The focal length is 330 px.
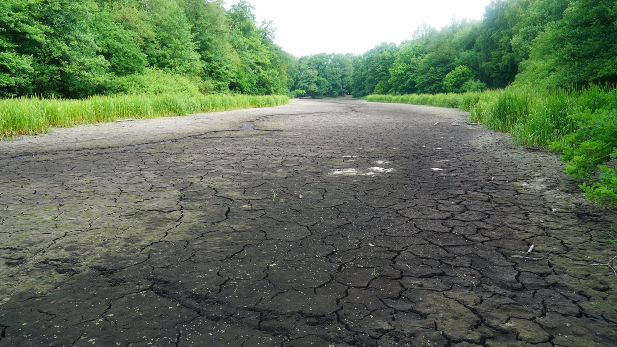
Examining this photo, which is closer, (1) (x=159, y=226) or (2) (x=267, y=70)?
(1) (x=159, y=226)

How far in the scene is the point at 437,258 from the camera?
2156mm

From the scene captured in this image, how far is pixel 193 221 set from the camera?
9.16 ft

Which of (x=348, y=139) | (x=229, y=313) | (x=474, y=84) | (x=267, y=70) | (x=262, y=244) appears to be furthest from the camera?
(x=267, y=70)

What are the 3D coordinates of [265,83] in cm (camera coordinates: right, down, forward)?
(-562, -1186, 4400)

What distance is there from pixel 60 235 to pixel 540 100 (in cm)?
793

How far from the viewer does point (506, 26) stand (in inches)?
1344

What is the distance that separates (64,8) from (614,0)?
22.1 metres

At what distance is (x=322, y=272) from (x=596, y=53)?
1569cm

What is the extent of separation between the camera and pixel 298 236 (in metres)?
2.52

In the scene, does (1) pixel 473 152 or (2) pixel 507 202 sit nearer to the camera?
(2) pixel 507 202

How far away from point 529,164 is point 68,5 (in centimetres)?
1926

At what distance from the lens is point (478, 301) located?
1.69 metres

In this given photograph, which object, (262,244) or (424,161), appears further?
(424,161)

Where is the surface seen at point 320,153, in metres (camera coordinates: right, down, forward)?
(0.22, -0.34, 5.82)

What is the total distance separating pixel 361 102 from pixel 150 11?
82.5ft

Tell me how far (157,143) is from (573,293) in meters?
6.88

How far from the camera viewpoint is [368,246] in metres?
2.34

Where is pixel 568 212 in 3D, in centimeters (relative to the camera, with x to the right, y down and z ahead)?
(228, 34, 293)

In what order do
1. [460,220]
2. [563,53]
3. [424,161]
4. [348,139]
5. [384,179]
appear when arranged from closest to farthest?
[460,220] → [384,179] → [424,161] → [348,139] → [563,53]

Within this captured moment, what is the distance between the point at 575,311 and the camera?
1.59 meters

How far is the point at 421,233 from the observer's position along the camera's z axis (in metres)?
2.55

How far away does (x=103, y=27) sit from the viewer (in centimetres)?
1969
